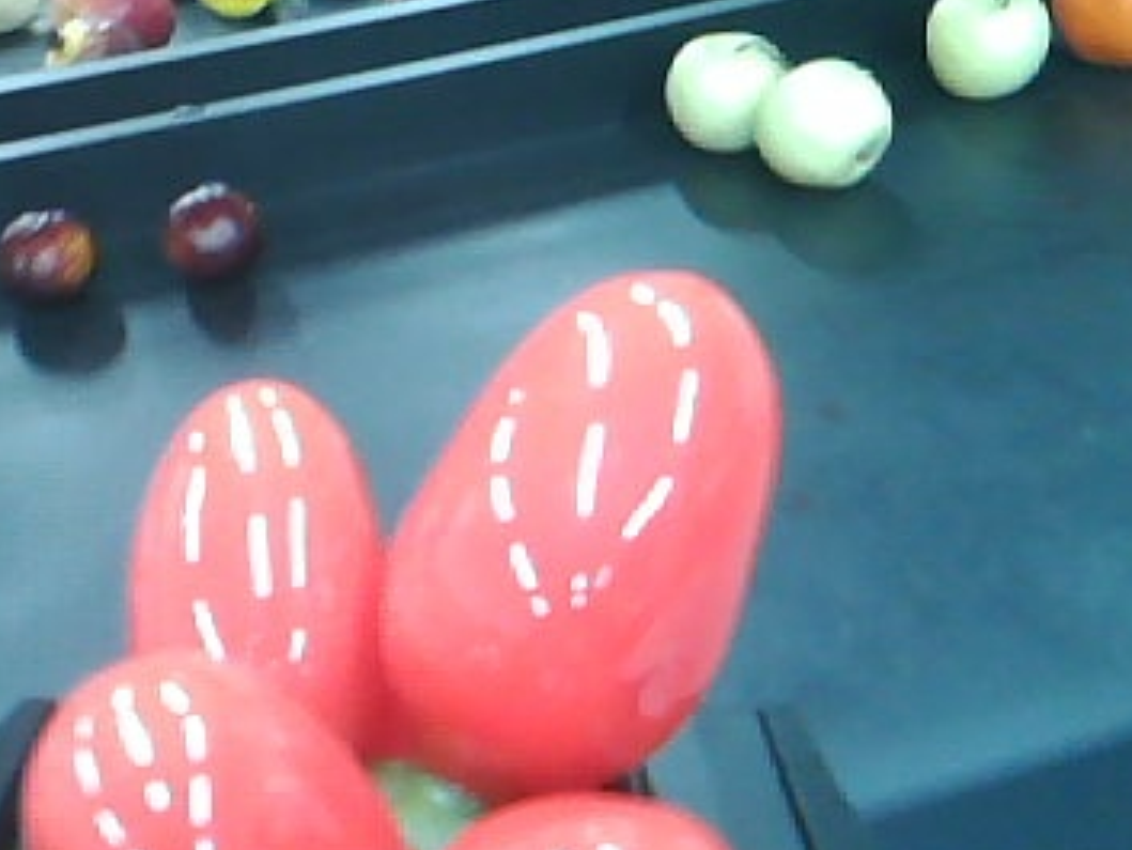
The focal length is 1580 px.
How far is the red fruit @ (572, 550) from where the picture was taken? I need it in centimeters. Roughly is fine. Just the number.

11

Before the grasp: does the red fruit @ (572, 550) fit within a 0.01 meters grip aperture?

no

